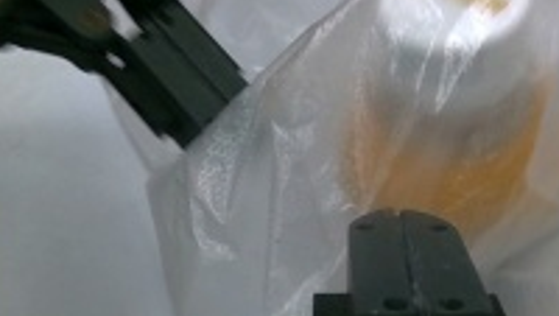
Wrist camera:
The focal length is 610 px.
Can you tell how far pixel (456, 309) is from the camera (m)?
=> Looks like 0.076 m.
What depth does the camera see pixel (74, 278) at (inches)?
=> Roughly 11.9 in.
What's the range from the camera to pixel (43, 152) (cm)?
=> Roughly 36.2 cm.
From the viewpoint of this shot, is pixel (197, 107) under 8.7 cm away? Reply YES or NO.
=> NO
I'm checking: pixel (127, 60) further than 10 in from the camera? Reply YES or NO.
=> NO
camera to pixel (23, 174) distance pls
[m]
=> I'd estimate 0.354 m.
